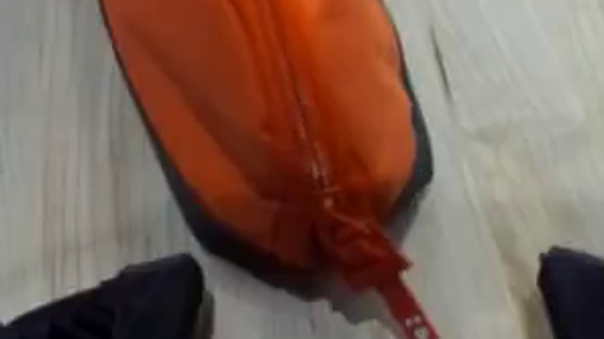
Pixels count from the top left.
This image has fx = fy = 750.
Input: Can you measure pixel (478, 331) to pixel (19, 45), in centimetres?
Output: 18.0
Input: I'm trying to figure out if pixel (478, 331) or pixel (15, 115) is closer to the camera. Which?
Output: pixel (478, 331)
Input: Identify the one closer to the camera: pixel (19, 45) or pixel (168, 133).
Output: pixel (168, 133)
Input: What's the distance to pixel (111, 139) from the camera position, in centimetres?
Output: 24.8
